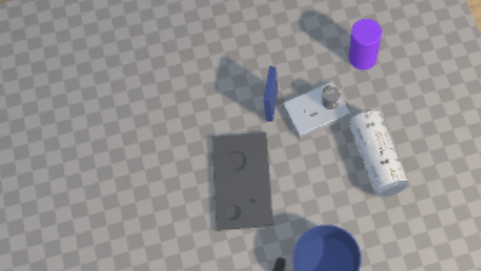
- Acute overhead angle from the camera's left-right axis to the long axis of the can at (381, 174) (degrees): 74
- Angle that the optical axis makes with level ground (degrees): 65
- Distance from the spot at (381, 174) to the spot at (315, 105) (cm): 17
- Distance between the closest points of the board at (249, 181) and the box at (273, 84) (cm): 2
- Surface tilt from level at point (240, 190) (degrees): 1
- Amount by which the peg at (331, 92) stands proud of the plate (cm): 3
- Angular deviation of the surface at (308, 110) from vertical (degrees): 89
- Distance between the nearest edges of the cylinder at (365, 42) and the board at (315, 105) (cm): 5
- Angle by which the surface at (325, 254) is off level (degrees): 0
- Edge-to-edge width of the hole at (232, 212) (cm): 3
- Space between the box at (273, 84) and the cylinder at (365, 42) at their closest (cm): 13
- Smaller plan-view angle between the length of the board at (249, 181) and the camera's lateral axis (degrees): 87
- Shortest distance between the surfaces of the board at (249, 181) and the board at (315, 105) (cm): 5
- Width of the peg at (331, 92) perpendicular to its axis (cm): 3
